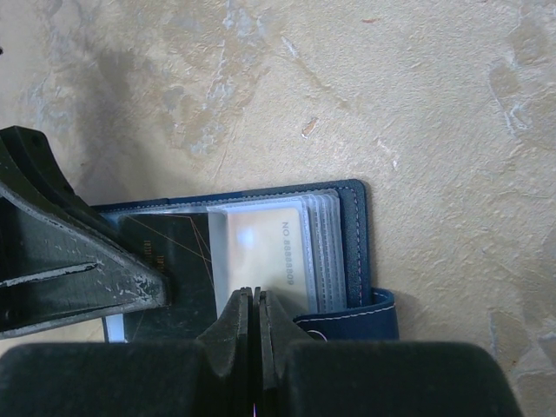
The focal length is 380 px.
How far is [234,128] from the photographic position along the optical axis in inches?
7.01

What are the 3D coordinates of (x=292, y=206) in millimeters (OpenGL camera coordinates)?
(5, 1, -146)

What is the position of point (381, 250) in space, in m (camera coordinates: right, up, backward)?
(0.039, -0.016, -0.144)

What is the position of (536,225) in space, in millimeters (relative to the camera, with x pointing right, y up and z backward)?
(80, -5, -119)

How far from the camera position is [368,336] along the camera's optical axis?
134mm

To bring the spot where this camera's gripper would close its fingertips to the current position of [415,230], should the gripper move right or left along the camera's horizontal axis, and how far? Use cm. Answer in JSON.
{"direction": "right", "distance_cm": 5.8}

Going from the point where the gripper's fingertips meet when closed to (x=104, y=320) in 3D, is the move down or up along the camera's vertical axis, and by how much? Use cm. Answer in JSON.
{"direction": "down", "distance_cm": 3.3}

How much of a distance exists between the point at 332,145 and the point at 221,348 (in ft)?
0.32

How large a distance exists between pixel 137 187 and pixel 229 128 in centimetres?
7.4

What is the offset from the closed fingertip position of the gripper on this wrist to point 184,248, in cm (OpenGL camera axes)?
(-3.5, 0.9, -2.8)

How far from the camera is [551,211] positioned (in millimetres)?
117

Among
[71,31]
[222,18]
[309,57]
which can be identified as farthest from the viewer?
[71,31]

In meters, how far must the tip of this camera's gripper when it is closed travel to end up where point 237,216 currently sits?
0.03

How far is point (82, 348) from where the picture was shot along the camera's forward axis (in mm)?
33

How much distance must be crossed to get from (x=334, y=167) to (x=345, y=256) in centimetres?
3.6

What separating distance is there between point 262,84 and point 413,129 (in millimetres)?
69

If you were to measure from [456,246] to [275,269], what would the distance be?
0.218 ft

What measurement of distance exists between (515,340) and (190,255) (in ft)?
0.42

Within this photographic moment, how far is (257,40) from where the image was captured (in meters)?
0.17

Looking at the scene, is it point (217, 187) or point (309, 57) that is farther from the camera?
point (217, 187)

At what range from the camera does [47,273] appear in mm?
163

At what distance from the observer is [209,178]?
0.19 metres

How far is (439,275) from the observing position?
134mm

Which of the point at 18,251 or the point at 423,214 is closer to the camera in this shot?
the point at 423,214

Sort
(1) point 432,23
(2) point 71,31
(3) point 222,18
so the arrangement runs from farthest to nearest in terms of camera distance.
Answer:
(2) point 71,31 > (3) point 222,18 > (1) point 432,23

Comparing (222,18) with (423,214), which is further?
(222,18)

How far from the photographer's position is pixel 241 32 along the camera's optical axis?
6.85 inches
